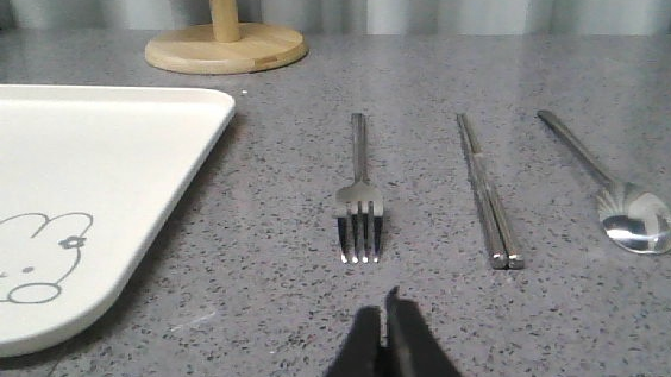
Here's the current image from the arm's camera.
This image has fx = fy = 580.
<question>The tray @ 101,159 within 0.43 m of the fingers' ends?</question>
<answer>Yes.</answer>
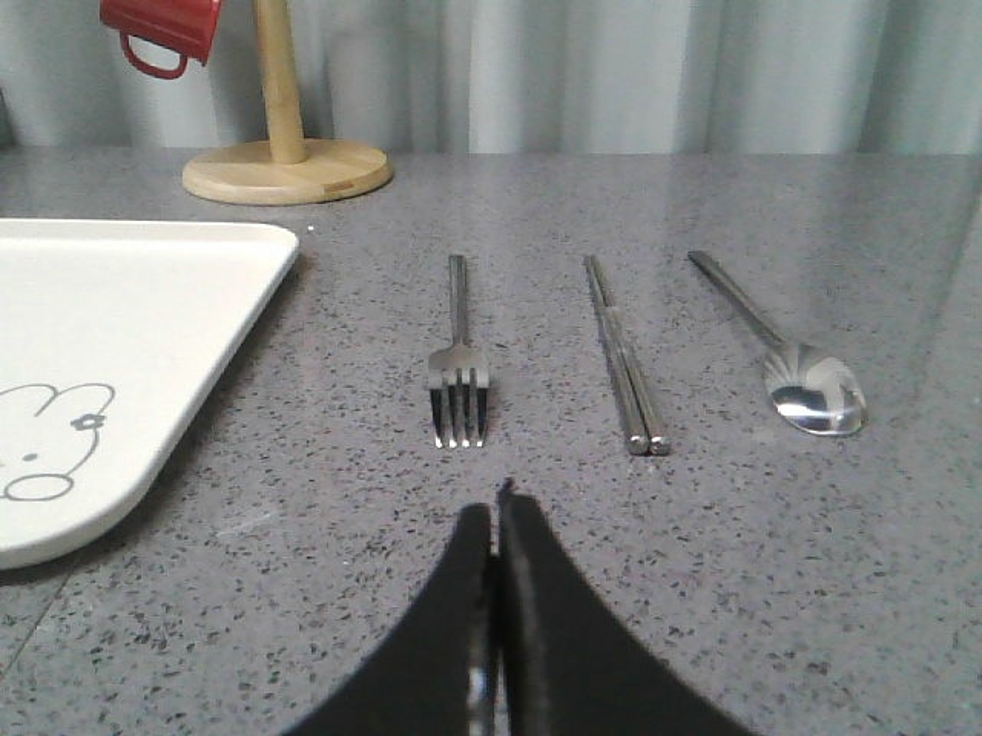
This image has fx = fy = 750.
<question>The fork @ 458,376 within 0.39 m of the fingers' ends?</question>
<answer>Yes.</answer>
